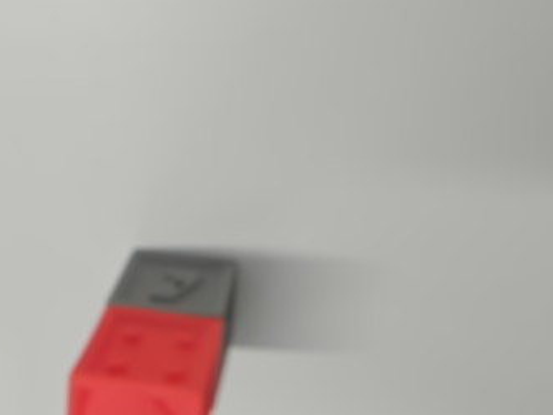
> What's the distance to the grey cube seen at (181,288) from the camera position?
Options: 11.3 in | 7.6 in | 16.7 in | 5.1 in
16.7 in
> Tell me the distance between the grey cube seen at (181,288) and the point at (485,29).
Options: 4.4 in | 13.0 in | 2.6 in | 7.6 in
7.6 in
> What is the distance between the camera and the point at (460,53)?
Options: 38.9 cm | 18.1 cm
38.9 cm
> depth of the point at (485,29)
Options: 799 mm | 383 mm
383 mm
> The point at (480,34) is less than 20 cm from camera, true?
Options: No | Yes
No
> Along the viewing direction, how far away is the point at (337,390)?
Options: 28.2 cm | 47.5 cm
47.5 cm
